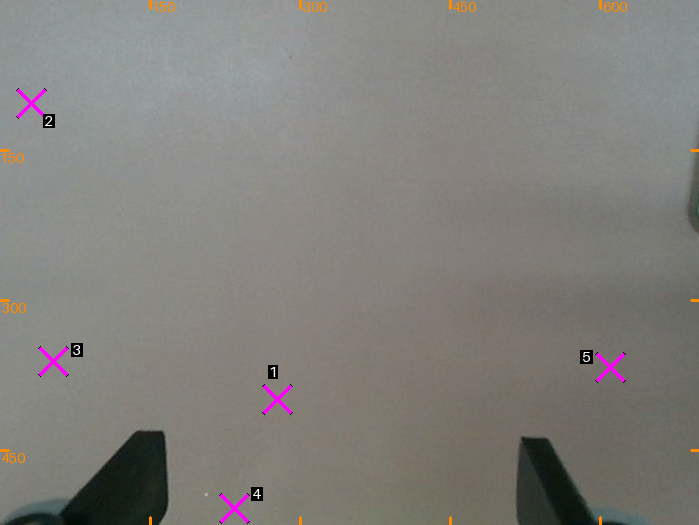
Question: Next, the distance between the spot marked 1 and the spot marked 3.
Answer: 26 centimetres

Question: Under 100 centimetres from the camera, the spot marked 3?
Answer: Yes

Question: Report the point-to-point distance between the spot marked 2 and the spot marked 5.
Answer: 68 centimetres

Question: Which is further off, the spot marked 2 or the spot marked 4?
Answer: The spot marked 4

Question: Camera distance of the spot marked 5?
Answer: 65 centimetres

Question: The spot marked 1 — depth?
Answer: 69 centimetres

